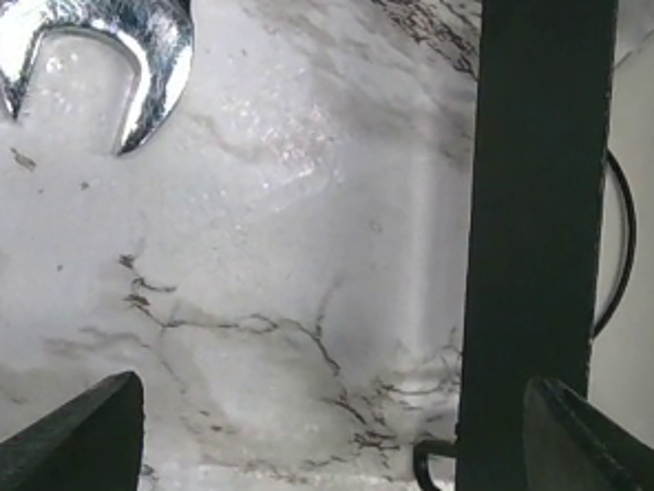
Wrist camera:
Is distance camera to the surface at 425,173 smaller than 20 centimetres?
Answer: no
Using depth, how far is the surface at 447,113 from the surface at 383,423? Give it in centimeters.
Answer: 8.8 centimetres
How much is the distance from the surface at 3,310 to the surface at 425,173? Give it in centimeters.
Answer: 11.4 centimetres
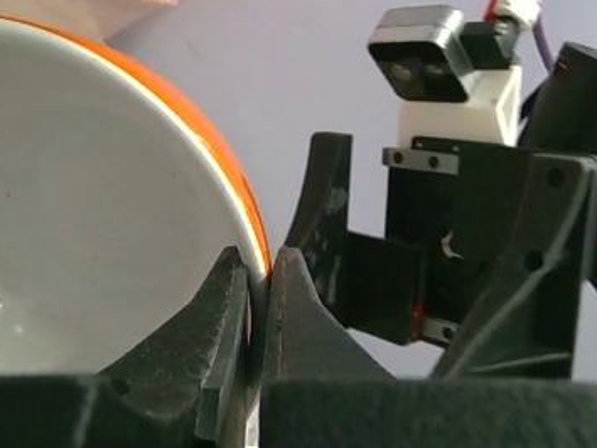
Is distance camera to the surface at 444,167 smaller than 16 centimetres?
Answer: no
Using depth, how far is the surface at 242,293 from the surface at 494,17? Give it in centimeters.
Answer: 22.2 centimetres
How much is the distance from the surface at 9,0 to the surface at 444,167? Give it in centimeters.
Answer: 35.2 centimetres
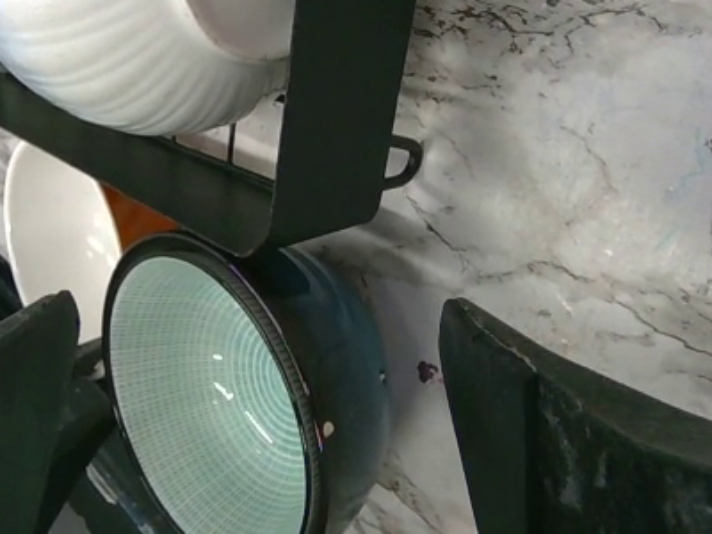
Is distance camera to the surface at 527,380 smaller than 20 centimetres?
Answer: yes
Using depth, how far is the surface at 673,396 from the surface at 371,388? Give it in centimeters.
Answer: 8.4 centimetres
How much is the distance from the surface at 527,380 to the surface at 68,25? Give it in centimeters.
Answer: 13.0 centimetres
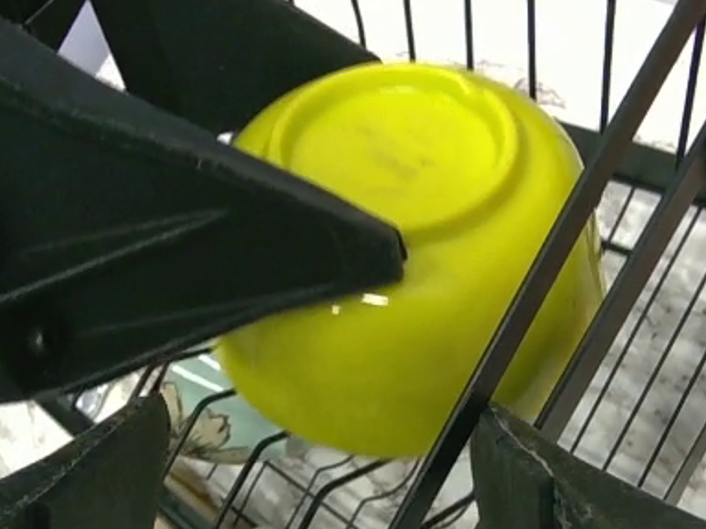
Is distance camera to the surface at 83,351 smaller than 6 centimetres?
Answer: no
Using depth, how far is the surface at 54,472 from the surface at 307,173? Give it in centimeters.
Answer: 9.0 centimetres
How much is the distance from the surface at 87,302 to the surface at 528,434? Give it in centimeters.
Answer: 8.7 centimetres
